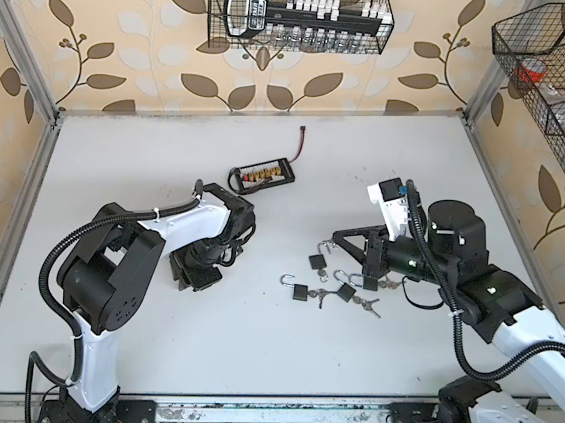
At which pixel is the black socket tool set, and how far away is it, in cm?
(298, 23), 87.5 cm
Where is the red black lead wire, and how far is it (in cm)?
(303, 129), 118.9 cm
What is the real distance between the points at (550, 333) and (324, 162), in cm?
66.3
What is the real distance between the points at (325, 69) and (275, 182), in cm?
33.7
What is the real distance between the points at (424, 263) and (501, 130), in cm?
70.7
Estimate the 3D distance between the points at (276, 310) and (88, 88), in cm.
76.7
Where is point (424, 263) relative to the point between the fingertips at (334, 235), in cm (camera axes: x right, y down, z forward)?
10.6, 2.2, -11.0
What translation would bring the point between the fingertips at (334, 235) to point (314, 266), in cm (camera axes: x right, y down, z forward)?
0.1, 10.0, 19.0
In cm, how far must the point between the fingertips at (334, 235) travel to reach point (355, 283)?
23.2
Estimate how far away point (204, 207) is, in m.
0.655
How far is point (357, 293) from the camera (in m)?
0.902
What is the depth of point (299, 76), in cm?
118.3
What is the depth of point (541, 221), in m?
0.993
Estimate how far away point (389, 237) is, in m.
0.666
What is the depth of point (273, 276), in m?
0.940
